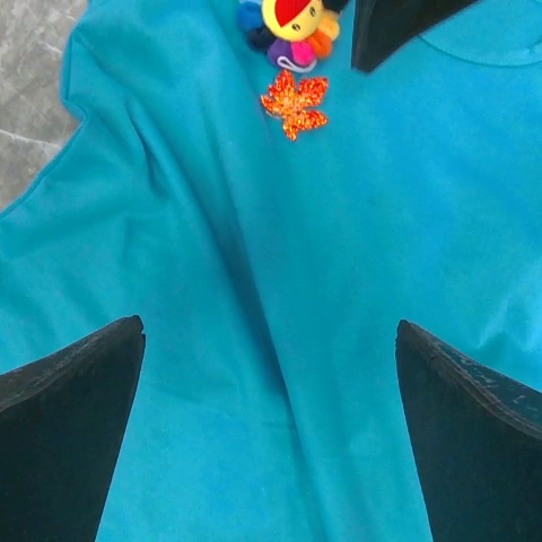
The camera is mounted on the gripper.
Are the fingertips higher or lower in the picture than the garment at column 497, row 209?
In the picture, the fingertips appear lower than the garment at column 497, row 209.

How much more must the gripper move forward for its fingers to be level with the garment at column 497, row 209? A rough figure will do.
Still 0.16 m.

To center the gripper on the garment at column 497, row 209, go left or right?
That's right.

